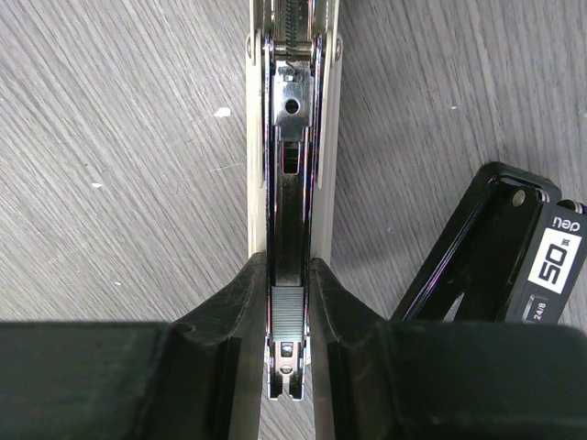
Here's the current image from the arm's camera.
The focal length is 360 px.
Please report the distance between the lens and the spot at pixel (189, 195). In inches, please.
Its depth is about 5.8 inches.
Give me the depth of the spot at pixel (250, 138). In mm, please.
The depth is 115 millimetres.
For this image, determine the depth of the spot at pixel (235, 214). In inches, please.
About 5.9 inches.
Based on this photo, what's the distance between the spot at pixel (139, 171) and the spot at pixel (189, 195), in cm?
It comes to 2.1 centimetres.
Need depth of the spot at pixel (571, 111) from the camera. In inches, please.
Its depth is about 5.1 inches.
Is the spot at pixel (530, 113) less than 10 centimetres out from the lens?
No.
